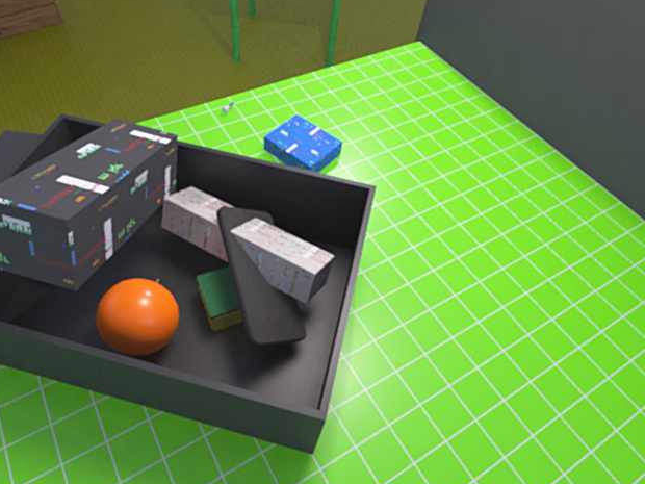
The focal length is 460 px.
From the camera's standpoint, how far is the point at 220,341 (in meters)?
0.51

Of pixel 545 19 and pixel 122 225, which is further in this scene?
pixel 545 19

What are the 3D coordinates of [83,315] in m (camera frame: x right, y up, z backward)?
(-0.270, -0.083, -0.509)

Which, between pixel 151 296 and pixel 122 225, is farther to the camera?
pixel 151 296

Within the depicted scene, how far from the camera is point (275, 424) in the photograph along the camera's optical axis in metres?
0.40

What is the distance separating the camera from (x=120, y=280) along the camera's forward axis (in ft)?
1.77

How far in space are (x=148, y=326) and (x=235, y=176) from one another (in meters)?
0.20

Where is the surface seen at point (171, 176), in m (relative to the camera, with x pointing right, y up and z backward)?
(-0.170, 0.073, -0.508)

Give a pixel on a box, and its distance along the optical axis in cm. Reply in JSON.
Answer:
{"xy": [257, 239], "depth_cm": 48.7}

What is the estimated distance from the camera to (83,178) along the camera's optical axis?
0.38m

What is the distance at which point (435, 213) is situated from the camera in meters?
0.66

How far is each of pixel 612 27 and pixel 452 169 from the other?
0.27 metres

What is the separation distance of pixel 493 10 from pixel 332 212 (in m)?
0.48

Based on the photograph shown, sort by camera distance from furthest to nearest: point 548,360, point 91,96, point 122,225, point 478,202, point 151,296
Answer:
point 91,96 > point 478,202 > point 548,360 > point 151,296 > point 122,225

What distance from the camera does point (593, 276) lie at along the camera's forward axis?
2.035ft

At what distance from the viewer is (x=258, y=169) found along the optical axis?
52.3cm

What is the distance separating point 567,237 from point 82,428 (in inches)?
25.33

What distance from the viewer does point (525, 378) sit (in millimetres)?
524

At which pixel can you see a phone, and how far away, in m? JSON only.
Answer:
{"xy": [255, 291], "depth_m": 0.473}
